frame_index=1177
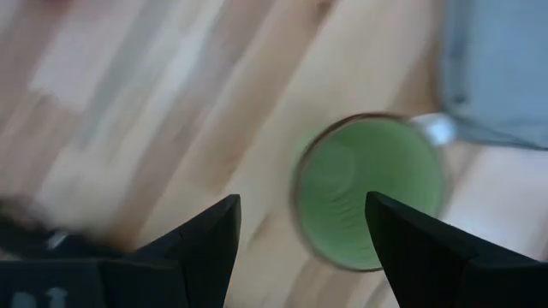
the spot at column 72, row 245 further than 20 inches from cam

No

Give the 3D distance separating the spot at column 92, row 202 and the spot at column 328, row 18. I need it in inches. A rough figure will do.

Around 10 inches.

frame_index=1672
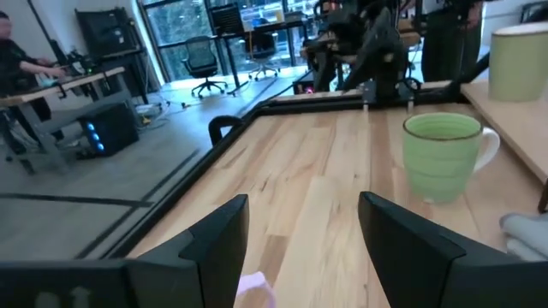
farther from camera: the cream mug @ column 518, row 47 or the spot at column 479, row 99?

It would be the spot at column 479, row 99.

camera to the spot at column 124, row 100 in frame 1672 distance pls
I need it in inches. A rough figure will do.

I'd say 127 inches.

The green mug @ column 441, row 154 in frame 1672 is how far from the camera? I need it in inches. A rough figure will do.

The depth is 13 inches.

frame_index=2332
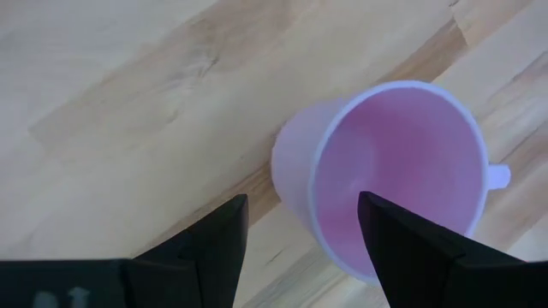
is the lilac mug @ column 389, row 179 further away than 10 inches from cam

No

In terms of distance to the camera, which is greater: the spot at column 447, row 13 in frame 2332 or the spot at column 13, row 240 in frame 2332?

It's the spot at column 447, row 13 in frame 2332.

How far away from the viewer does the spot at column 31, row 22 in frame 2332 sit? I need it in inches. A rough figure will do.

Close to 6 inches.

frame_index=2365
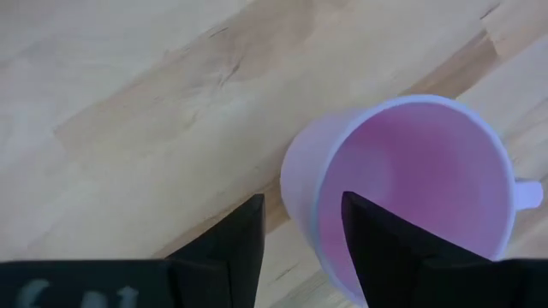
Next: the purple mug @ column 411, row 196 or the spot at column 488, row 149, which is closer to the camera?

Going with the spot at column 488, row 149.

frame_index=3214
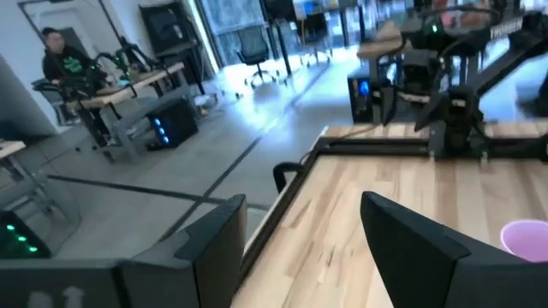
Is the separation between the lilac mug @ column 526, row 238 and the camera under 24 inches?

Yes

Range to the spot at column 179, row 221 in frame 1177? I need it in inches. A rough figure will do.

Roughly 10 inches.

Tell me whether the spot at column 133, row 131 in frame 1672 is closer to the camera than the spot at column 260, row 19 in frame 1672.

Yes

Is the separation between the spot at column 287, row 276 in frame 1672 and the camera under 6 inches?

No

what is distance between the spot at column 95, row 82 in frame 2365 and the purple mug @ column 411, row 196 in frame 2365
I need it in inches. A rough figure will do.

Straight line: 8 inches.

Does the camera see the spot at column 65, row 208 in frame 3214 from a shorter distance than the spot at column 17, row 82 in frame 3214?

Yes

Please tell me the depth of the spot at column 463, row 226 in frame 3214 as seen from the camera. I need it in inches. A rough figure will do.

Estimated at 20 inches.

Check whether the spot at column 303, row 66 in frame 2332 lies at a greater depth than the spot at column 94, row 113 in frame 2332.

Yes

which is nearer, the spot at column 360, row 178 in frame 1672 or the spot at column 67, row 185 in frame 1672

The spot at column 360, row 178 in frame 1672 is the nearer one.

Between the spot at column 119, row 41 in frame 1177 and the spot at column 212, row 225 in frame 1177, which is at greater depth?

The more distant is the spot at column 119, row 41 in frame 1177.

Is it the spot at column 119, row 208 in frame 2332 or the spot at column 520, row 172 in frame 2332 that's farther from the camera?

The spot at column 520, row 172 in frame 2332 is further away.

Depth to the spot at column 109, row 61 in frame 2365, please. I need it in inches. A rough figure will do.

Looks like 7 inches.

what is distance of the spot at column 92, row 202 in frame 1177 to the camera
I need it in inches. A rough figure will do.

About 9 inches.

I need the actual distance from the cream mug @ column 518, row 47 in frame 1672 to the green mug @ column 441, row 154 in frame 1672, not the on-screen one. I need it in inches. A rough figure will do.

The distance is about 12 inches.

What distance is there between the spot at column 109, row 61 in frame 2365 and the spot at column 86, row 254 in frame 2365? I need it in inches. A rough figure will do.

Looks like 5 inches.

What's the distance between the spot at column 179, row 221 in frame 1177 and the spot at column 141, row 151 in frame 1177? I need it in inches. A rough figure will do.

About 3 inches apart.

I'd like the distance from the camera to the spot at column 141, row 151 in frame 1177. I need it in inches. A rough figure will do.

About 9 inches.

